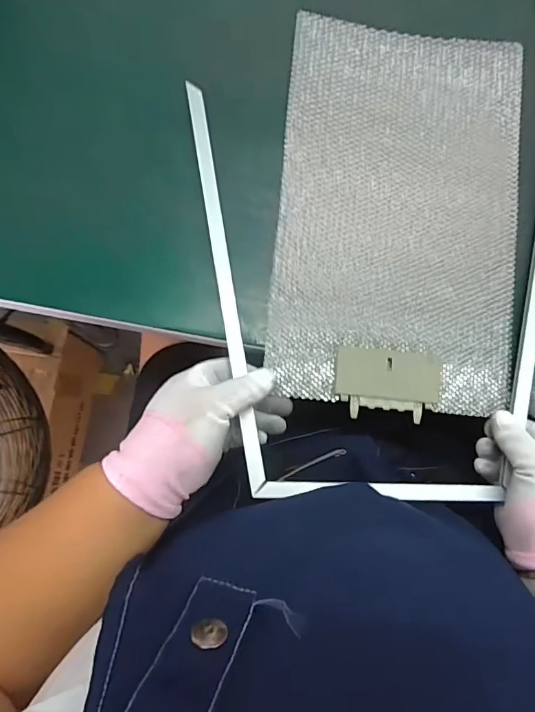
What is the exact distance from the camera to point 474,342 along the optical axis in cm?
37.1

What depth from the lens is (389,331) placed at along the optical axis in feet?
1.247

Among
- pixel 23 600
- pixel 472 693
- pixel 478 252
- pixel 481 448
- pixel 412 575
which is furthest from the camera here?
pixel 478 252

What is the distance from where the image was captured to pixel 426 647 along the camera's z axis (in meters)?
0.210

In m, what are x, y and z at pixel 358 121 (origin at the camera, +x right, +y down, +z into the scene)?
(0.084, -0.197, 0.426)

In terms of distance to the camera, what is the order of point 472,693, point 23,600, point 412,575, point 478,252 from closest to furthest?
point 472,693, point 412,575, point 23,600, point 478,252

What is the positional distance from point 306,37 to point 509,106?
0.608 feet

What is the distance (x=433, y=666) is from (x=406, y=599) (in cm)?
3.9

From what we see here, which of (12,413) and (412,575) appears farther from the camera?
(12,413)

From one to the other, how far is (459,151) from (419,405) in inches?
9.00

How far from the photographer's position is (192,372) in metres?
0.368

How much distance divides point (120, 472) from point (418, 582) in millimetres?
200

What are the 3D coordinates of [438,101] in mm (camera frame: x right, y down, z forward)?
(156, -219, 426)

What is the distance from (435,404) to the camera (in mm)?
361

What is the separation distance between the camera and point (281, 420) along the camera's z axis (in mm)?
372

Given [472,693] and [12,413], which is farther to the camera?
[12,413]

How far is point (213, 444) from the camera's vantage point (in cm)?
33.0

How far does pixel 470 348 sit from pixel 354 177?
177 mm

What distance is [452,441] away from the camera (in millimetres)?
444

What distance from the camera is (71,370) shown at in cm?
100.4

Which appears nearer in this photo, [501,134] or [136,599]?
[136,599]

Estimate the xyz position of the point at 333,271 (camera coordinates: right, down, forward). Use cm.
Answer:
(5.9, -6.5, 39.3)

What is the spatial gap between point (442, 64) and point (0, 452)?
75.4 cm
